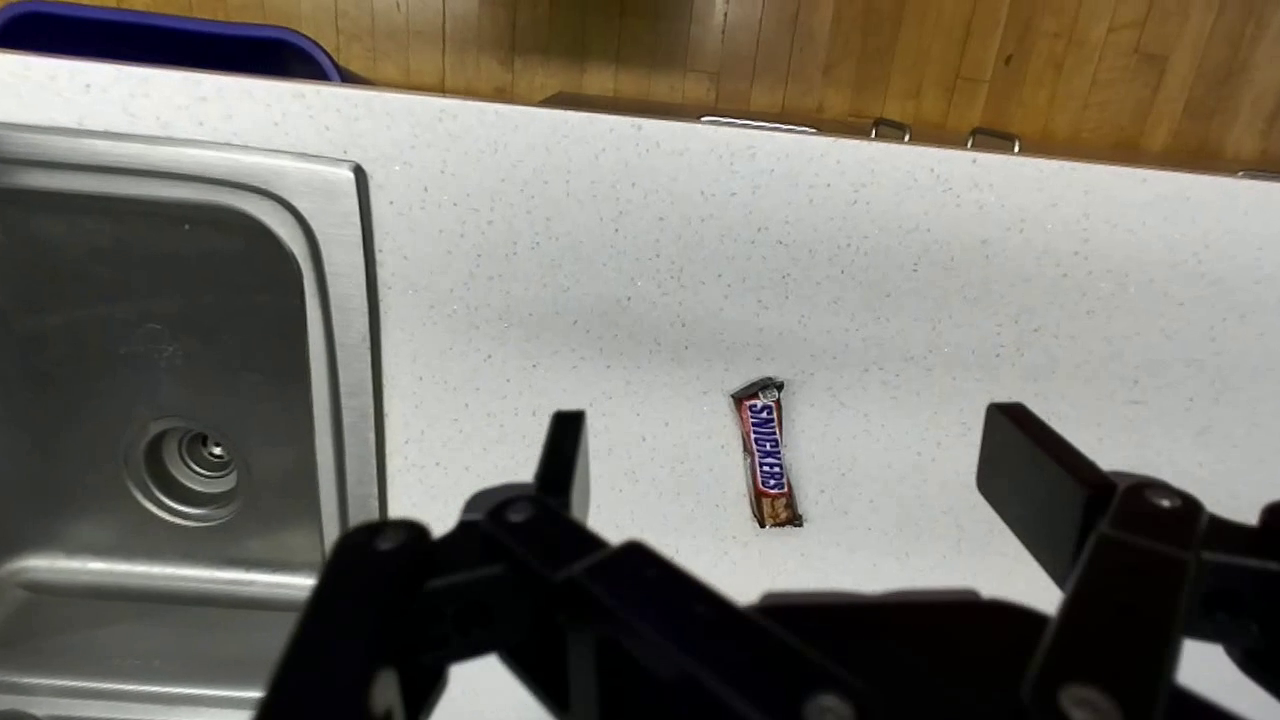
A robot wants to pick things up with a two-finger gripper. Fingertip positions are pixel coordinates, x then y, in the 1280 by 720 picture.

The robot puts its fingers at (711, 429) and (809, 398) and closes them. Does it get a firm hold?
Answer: Yes

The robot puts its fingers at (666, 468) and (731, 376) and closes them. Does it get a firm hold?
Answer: No

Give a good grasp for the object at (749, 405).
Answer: [[729, 463], [794, 450]]

